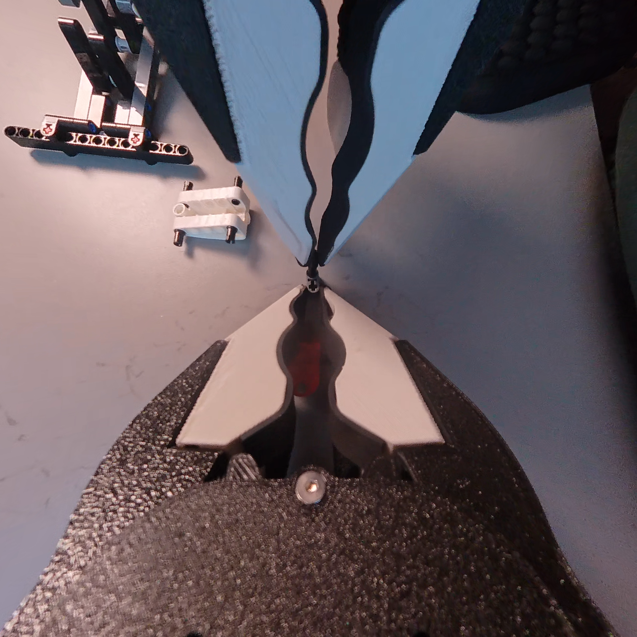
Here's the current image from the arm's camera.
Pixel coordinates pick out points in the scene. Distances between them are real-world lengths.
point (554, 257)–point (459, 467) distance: 0.18 metres
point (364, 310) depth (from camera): 0.15 metres
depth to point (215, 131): 0.07 metres
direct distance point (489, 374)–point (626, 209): 0.12 metres
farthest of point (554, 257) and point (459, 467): point (554, 257)
